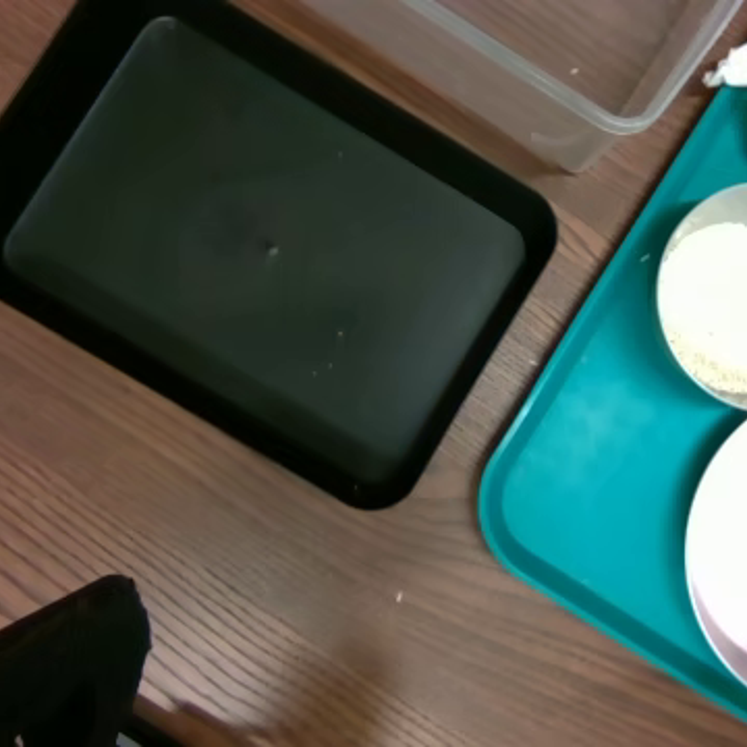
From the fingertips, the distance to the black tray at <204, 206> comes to 33.6 centimeters.
